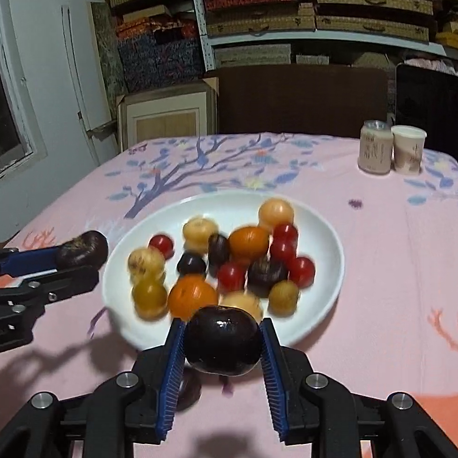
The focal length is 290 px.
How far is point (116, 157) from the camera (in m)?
0.70
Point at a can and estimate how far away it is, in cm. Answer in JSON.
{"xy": [375, 141], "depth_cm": 43.4}
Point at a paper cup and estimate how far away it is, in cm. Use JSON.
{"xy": [409, 138], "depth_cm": 41.1}
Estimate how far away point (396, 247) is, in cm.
31.9
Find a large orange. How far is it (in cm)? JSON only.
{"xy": [191, 293], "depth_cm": 24.6}
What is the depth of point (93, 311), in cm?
30.7
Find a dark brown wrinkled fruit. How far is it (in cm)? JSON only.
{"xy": [222, 337], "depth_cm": 10.5}
